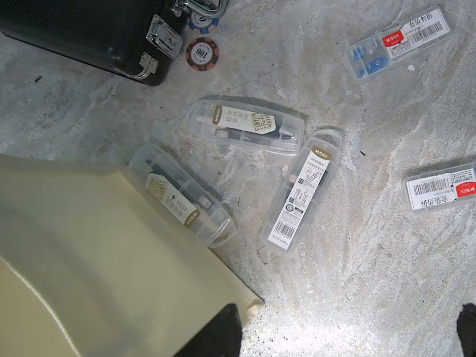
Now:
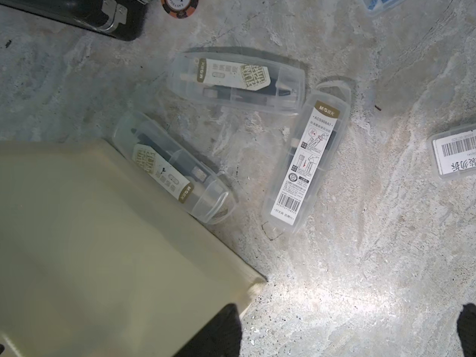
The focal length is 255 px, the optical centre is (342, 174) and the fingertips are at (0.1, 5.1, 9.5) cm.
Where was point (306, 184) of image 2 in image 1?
[301, 214]
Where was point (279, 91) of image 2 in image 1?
[282, 135]
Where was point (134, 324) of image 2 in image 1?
[156, 330]
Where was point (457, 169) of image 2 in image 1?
[426, 205]
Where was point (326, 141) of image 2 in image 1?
[319, 178]
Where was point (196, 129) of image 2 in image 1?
[204, 163]
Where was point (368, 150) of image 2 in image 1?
[353, 187]
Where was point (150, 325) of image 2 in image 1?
[166, 332]
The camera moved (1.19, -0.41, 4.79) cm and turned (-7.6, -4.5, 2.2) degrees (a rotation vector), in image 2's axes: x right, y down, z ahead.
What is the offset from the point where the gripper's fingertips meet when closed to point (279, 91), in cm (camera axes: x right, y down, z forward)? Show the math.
Match in image 1: (282, 135)
Lens distortion: small
Without the rotation = (282, 135) rotated by (7.6, 4.5, -2.2) degrees = (299, 102)
Disparity in x = 299 - 279 = 20 px
Pixels from centre = 299 - 342 = -43 px
Depth = (focal length · move right - pixels from centre · move ahead) / disparity = (255 · 1.19 - (-43) · 4.79) / 20 = (303.45 - (-205.97)) / 20 = 509.42 / 20 = 25.5 cm
Right of the camera ≈ -6.3 cm
Down from the camera ≈ -7.7 cm
From the fingertips = (right, down, depth) - fingertips = (-6.3, -7.7, 25.5) - (0.1, 5.1, 9.5) = (-6.4, -12.8, 16.0) cm
Between the fingers? no
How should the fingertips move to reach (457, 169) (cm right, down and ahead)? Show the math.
Match in image 1: (426, 205)
Lens distortion: small
Without the rotation = (426, 205) rotated by (7.6, 4.5, -2.2) degrees = (449, 168)
Disparity in x = 449 - 457 = -8 px, too small to triangulate
Depth ≈ 23.3 cm
Right of the camera = (x - centre x) · depth / focal length = (457 - 342) · 23.3 / 255 = 10.5 cm
Down from the camera = (y - centre y) · depth / focal length = (169 - 174) · 23.3 / 255 = -0.5 cm
From the fingertips = (right, down, depth) - fingertips = (10.5, -0.5, 23.3) - (0.1, 5.1, 9.5) = (10.4, -5.6, 13.8) cm
Between the fingers? no
